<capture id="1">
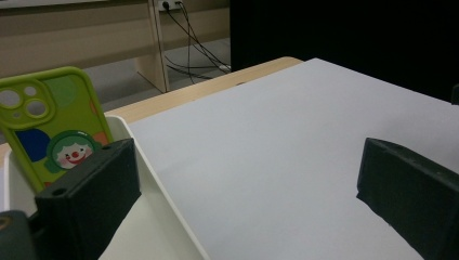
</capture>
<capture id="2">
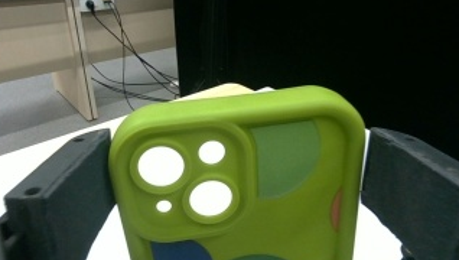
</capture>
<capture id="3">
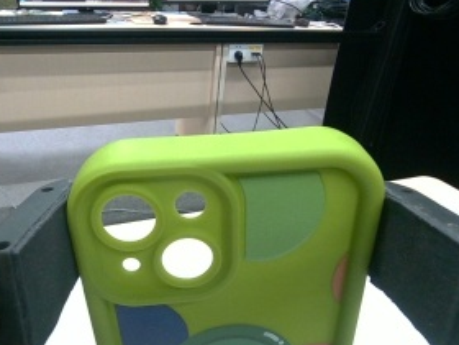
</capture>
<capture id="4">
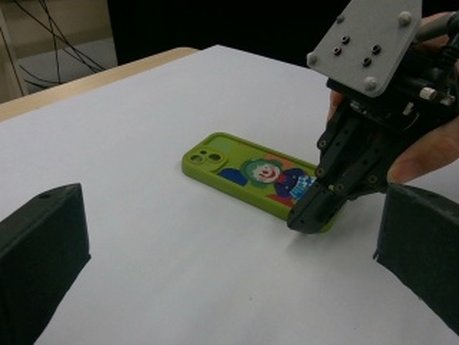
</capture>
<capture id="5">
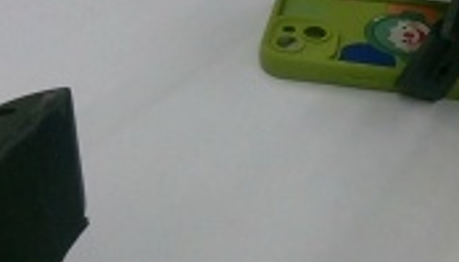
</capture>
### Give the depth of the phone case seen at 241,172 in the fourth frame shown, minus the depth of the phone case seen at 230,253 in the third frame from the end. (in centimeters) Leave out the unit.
21

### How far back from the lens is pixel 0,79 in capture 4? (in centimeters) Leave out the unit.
151

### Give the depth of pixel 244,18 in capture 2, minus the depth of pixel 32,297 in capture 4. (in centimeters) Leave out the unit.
127

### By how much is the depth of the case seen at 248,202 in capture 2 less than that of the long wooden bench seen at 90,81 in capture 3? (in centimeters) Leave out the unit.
139

